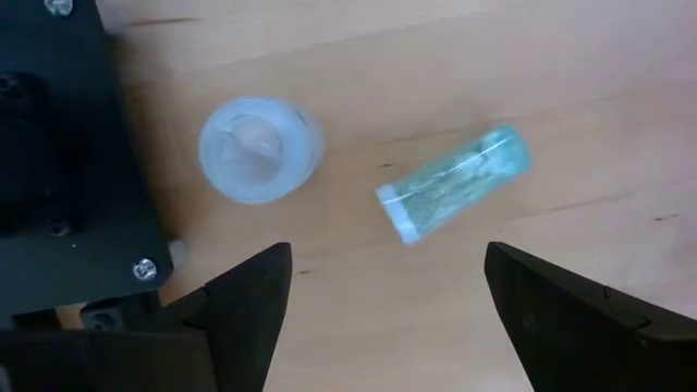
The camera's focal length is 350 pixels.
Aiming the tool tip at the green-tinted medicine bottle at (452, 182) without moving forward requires 3.2 cm to the right and 1.2 cm up.
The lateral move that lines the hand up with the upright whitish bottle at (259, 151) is 3.7 cm to the left.
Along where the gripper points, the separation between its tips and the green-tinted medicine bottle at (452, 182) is 4.4 cm.
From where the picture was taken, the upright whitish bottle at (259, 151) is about 10.3 cm away.
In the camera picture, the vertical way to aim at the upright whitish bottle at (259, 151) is up.
